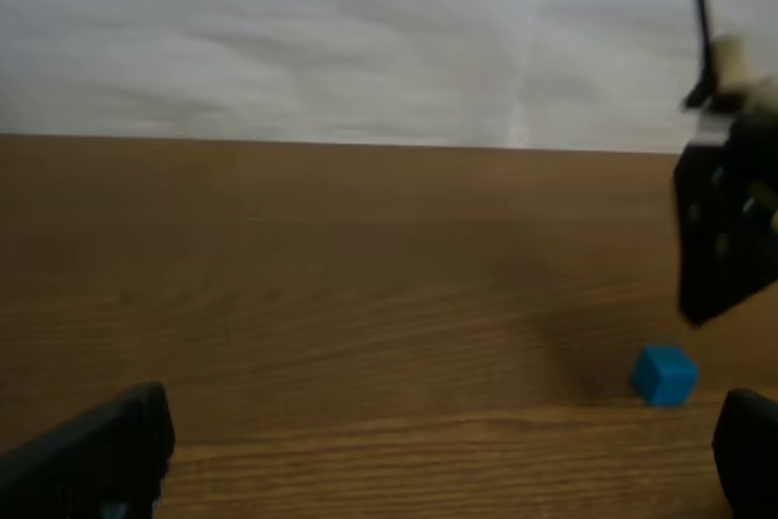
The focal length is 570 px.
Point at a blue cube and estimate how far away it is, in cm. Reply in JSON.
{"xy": [664, 377], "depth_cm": 33.9}
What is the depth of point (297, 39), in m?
0.574
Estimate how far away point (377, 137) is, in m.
0.647
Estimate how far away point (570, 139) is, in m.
0.701
